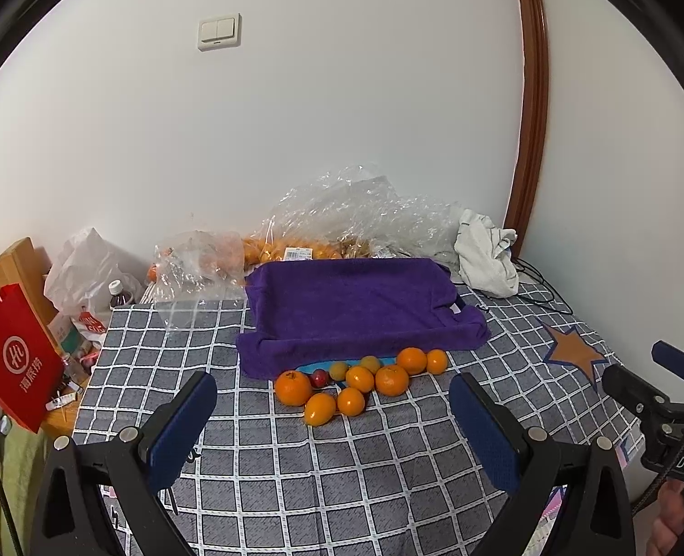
Q: am i right that the orange at x=293, y=388 is further from camera than the grey checked cover at x=338, y=479
Write 1 for yes and 0 for no.
A: 1
Q: Relative to the camera, is the bunched white cloth at x=485, y=261 nearer than the dark red fruit at x=319, y=378? Write 1 for yes and 0 for no.
A: 0
Q: Distance from camera to the spot at pixel x=244, y=84: does it exceed 28 inches? Write 1 for yes and 0 for no.
A: 0
